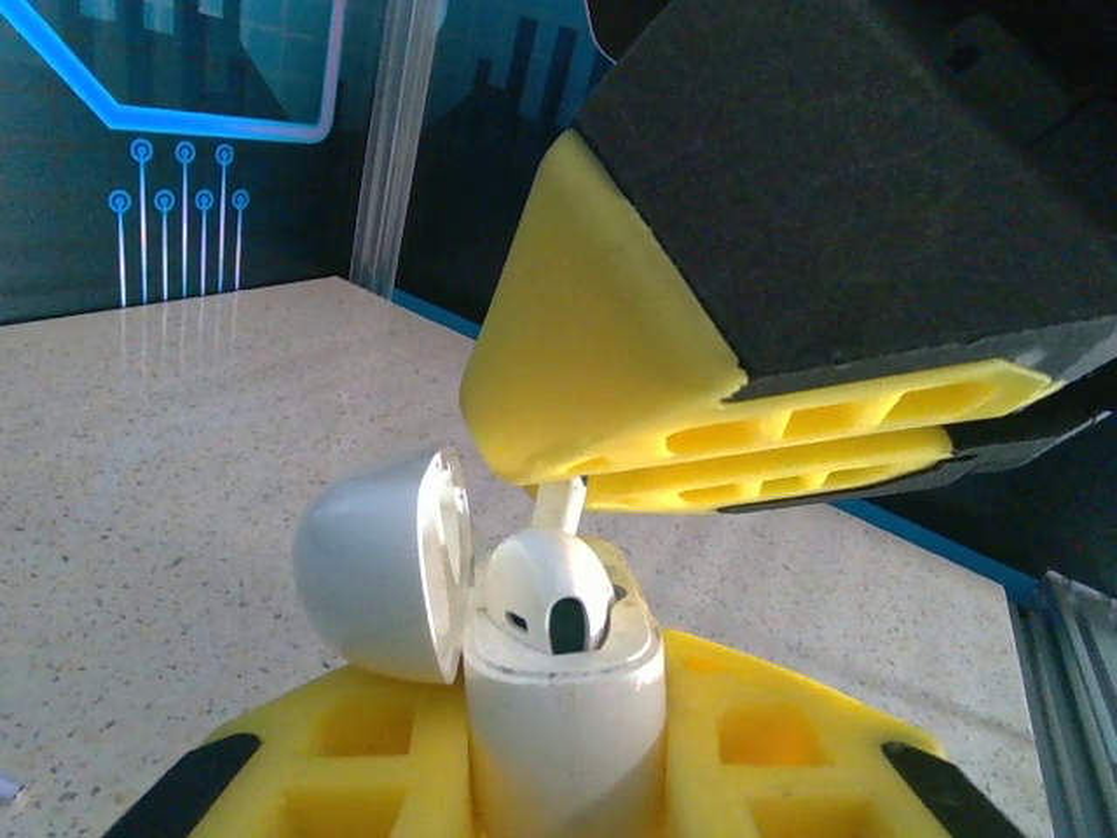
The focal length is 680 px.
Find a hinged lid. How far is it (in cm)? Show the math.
Pixel: (376, 568)
Edge pixels: (383, 467), (383, 673)
Size in the image = 673 − 467 = 206 px
Real size ≈ 2.0 cm
Depth = focal length × real size / size in the image = 680 × 2.0 / 206 = 6.6 cm
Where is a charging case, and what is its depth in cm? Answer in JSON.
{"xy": [562, 707], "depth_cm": 5.8}
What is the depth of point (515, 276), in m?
0.080
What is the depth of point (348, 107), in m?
0.676
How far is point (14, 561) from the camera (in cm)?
30.7
